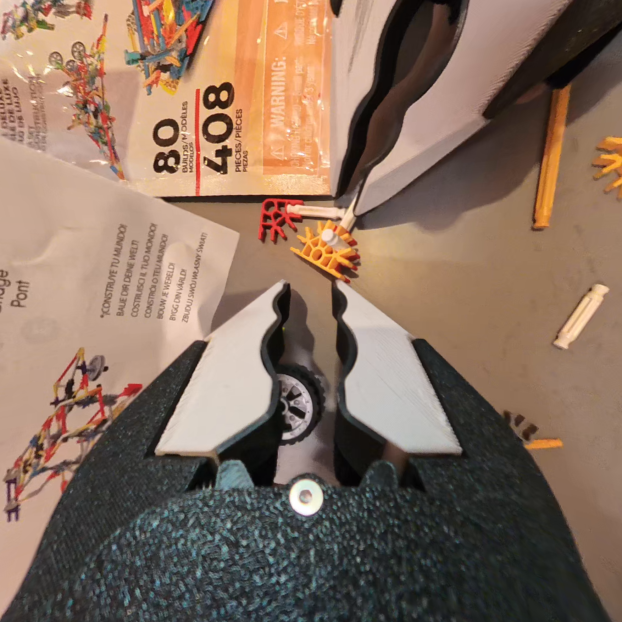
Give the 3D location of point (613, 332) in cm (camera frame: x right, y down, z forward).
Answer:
(14.6, 1.0, 13.6)

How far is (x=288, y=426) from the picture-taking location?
16.9cm

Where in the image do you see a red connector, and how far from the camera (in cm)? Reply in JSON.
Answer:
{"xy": [276, 220], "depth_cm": 17.0}

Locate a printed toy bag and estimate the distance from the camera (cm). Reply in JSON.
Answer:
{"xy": [200, 84], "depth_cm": 16.9}

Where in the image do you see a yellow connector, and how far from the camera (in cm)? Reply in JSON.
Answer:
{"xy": [325, 254], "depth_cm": 15.3}

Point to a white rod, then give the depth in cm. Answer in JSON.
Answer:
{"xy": [579, 316], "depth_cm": 13.5}

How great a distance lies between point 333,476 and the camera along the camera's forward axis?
167mm

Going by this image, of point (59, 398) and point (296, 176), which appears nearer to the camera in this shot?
point (59, 398)

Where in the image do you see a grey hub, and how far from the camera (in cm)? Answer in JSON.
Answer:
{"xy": [300, 405], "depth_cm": 16.6}

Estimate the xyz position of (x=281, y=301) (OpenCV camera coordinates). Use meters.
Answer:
(-0.012, -0.004, 0.120)

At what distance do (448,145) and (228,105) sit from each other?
12.7cm

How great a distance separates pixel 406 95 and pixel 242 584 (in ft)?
0.654

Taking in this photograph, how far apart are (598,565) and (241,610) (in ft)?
0.661

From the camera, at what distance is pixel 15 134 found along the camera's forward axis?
203 mm

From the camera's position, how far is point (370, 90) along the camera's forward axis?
0.108 meters

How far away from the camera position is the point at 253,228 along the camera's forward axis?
0.571 ft

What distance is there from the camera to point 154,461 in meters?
0.061

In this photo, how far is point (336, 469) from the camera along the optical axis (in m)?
0.166

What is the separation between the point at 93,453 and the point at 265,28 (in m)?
0.204

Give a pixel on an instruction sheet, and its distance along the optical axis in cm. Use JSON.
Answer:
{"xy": [64, 268], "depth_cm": 6.9}

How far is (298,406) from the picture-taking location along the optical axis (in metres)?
0.166

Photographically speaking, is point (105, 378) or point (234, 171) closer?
point (105, 378)

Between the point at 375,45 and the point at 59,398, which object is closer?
the point at 59,398
